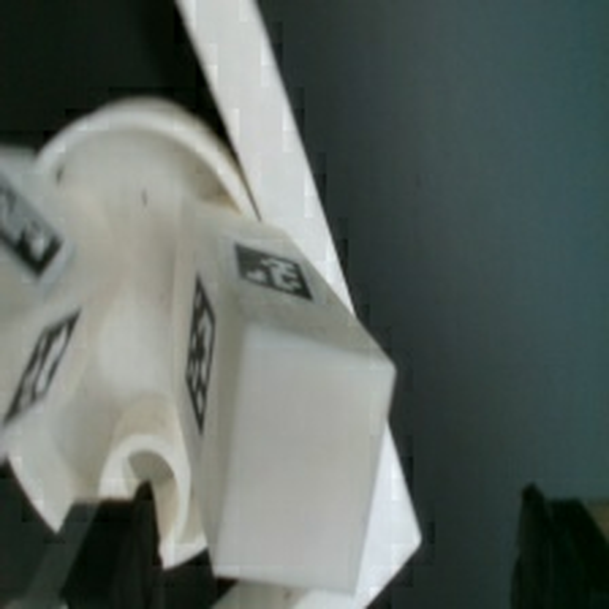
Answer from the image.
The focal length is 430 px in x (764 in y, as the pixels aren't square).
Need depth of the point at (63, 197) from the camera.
Approx. 142 millimeters

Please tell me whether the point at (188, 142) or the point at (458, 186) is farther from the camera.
The point at (458, 186)

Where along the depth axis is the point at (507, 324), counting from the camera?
Approx. 219 millimeters

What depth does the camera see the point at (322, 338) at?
Approx. 98 millimeters

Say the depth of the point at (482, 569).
Approx. 245 millimeters

